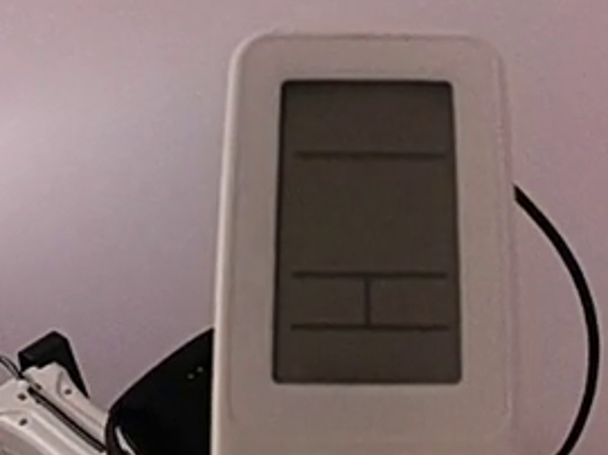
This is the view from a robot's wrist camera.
**Question:** Which is closest to the camera between the point at (10,381) and the point at (95,113)?
**Answer:** The point at (10,381) sits closer.

**Question:** Please identify which of the point at (588,246) and the point at (474,379) is nearest the camera.
**Answer:** The point at (474,379) is closer.

**Question:** Estimate how far from the lens the point at (541,442) is.
**Answer:** The point at (541,442) sits about 69.6 centimetres away.

